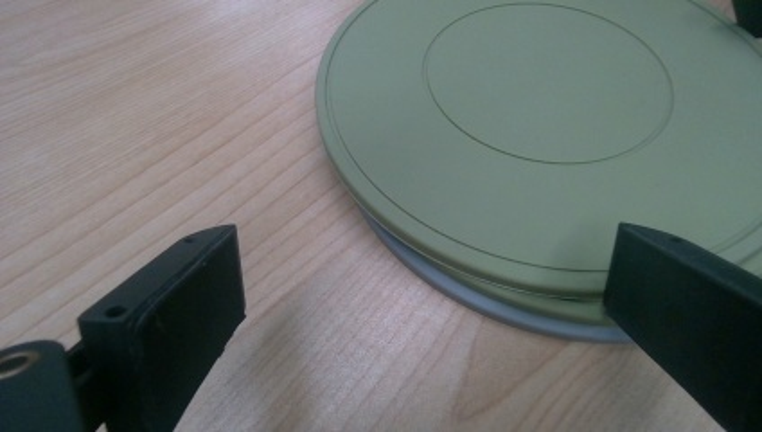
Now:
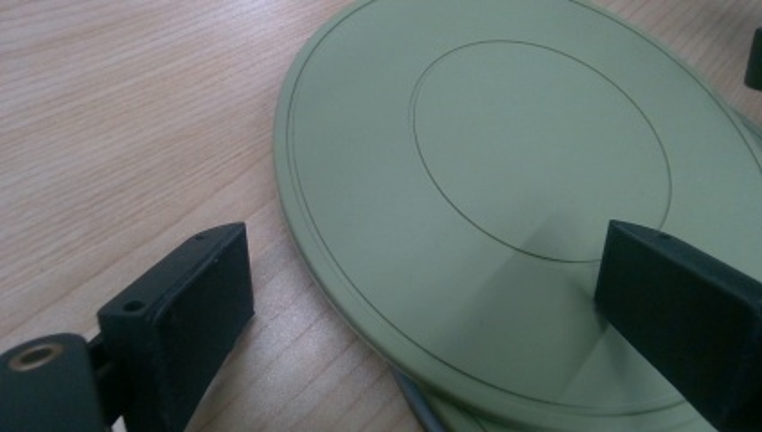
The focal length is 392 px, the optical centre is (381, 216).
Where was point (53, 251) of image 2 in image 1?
[134, 149]
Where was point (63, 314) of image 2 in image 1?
[140, 182]
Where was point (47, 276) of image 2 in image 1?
[131, 163]
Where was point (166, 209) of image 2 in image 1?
[204, 121]
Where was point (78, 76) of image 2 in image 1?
[150, 52]
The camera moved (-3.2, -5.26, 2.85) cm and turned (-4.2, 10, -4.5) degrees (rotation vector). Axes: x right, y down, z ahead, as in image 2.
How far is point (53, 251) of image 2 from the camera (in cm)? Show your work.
Same point in image 1: (134, 149)
Lens distortion: small
With the camera's turn undone = (134, 149) rotated by (4.2, -10, 4.5) degrees = (28, 82)
Parallax in y = 82 − 251 = -169 px
Pixels from centre = 82 − 216 = -134 px
Depth = (focal length × move down − pixels from centre × move ahead) ÷ parallax = (392 × (-5.26) − (-134) × 2.85) ÷ (-169) = (-2061.92 − (-381.9)) ÷ (-169) = -1680.02 ÷ (-169) = 9.9 cm
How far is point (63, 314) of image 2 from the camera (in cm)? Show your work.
Same point in image 1: (140, 182)
Lens distortion: small
With the camera's turn undone = (140, 182) rotated by (4.2, -10, 4.5) degrees = (35, 121)
Parallax in y = 121 − 314 = -193 px
Pixels from centre = 121 − 216 = -95 px
Depth = (focal length × move down − pixels from centre × move ahead) ÷ parallax = (392 × (-5.26) − (-95) × 2.85) ÷ (-193) = (-2061.92 − (-270.75)) ÷ (-193) = -1791.17 ÷ (-193) = 9.3 cm
